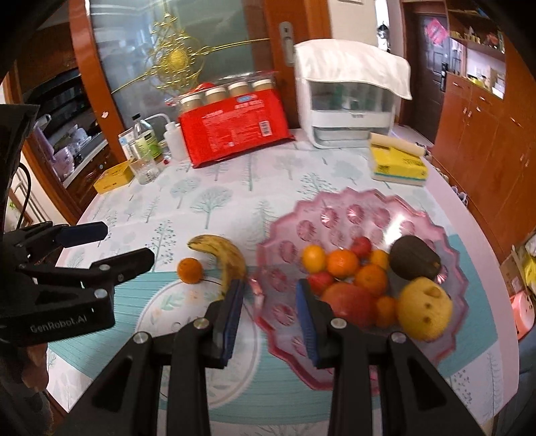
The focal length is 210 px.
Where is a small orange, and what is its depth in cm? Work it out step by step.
Location: (190, 270)
Edges: (190, 257), (190, 284)
Size in the image = 284 - 257 = 27 px
Physical size ~ 4.0 cm
Depth = focal length * physical size / size in the image = 210 * 4.0 / 27 = 31.1 cm
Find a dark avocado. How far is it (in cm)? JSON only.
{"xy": [413, 256], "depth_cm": 20.1}
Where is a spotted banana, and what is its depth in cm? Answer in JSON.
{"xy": [227, 258], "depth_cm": 28.8}
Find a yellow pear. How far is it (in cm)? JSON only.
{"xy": [423, 310], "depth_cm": 14.5}
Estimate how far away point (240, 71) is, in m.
0.522
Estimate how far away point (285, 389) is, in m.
0.189
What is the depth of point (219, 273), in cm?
30.8
